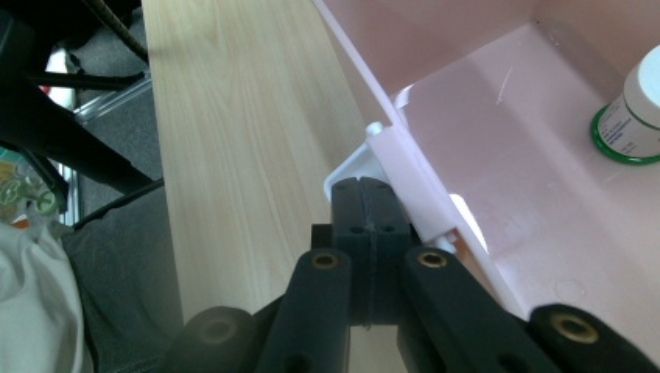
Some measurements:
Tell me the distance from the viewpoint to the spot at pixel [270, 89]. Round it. About 11 inches.
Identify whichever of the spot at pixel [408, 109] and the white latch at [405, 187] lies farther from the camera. The spot at pixel [408, 109].
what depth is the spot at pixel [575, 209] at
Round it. About 7 inches.
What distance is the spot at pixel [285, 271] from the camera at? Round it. About 9 inches.
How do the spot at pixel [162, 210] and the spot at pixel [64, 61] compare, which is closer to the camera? The spot at pixel [162, 210].
